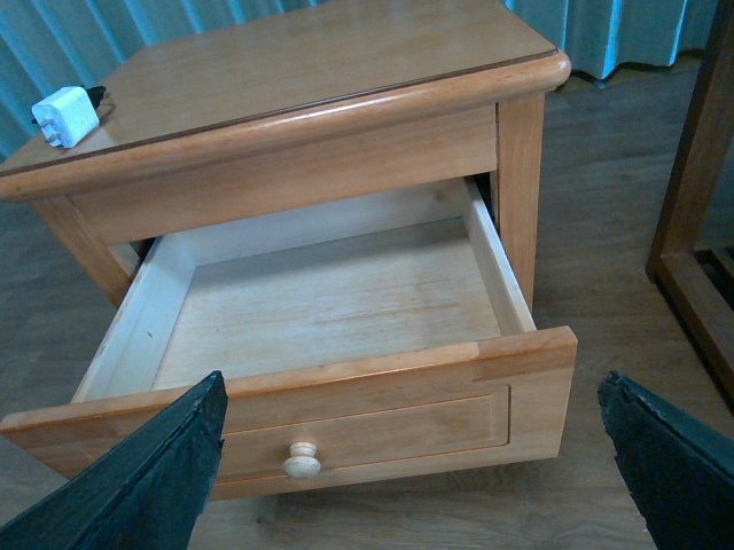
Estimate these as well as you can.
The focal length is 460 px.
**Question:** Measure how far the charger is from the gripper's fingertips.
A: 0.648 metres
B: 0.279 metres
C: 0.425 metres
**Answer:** C: 0.425 metres

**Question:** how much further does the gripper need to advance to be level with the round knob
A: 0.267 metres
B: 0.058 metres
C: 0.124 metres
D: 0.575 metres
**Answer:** C: 0.124 metres

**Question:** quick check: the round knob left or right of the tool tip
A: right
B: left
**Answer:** B: left

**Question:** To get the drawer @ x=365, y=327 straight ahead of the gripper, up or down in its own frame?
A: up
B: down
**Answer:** B: down

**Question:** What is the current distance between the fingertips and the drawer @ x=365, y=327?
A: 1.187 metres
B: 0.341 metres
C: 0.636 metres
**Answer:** B: 0.341 metres

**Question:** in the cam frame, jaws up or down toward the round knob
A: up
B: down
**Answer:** B: down

